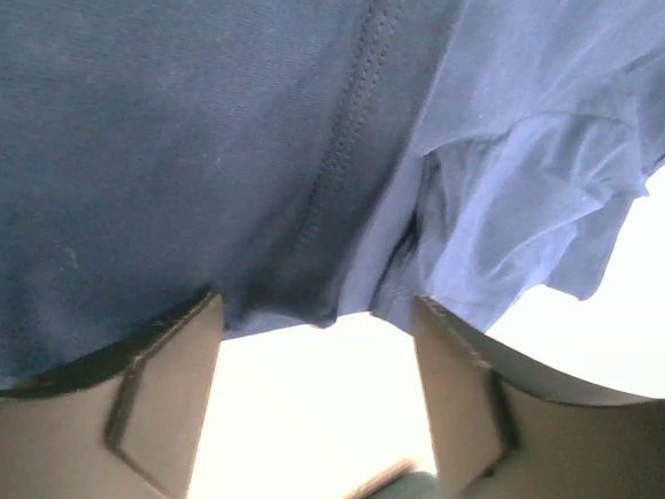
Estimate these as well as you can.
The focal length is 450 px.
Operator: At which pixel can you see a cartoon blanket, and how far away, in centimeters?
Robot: The camera can't see the cartoon blanket from here.
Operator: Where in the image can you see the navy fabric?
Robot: (240, 125)
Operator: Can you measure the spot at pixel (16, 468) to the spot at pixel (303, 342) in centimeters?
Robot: 15.7 cm
